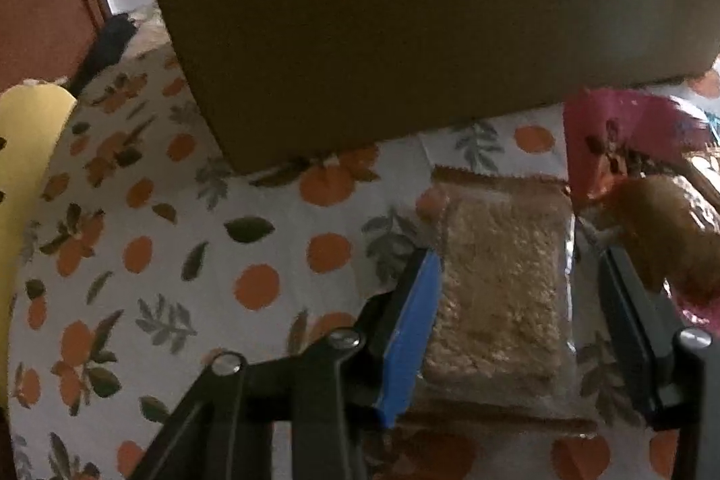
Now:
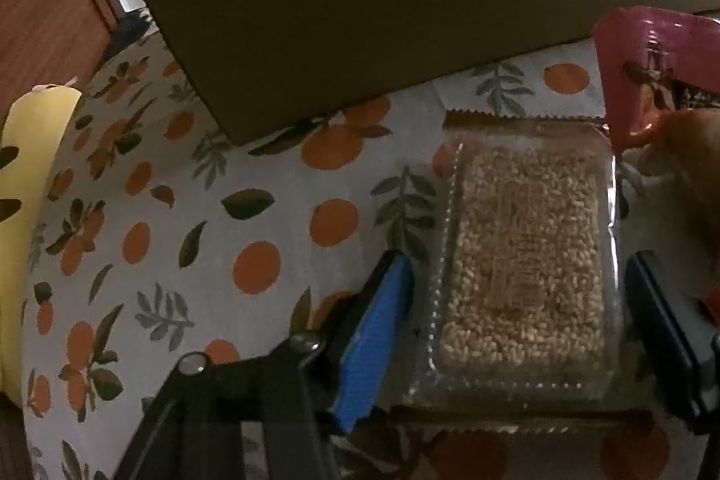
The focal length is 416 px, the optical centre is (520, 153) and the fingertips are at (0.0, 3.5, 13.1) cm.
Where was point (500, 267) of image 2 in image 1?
[476, 299]
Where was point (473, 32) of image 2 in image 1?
[457, 94]
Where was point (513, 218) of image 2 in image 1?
[488, 260]
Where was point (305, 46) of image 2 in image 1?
[312, 95]
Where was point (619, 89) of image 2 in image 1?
[581, 157]
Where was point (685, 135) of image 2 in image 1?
[634, 196]
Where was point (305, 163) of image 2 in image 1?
[302, 198]
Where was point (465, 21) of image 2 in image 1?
[452, 85]
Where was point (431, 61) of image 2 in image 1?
[419, 116]
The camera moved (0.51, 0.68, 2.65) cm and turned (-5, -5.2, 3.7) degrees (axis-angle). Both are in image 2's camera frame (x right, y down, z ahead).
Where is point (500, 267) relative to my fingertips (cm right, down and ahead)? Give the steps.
In image 1: (476, 299)
Lens distortion: too large to triangulate
Estimated depth: about 10.6 cm
Right of the camera = (x - centre x) * depth / focal length = (500 - 520) * 10.6 / 416 = -0.5 cm
Down from the camera = (y - centre y) * depth / focal length = (267 - 153) * 10.6 / 416 = 2.9 cm
Offset = (right, down, depth) - fingertips = (-0.5, 2.9, 10.6) - (0.0, 3.5, 13.1) = (-0.5, -0.6, -2.5) cm
Is that point where the fingertips would close? maybe
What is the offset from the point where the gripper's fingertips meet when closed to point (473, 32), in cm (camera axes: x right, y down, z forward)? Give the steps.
In image 1: (457, 94)
Lens distortion: too large to triangulate
Estimated depth: about 16.7 cm
Right of the camera: about -2.0 cm
Down from the camera: about -5.0 cm
Offset = (right, down, depth) - fingertips = (-2.0, -5.0, 16.7) - (0.0, 3.5, 13.1) = (-2.0, -8.5, 3.6) cm
Is that point where the fingertips would close? no
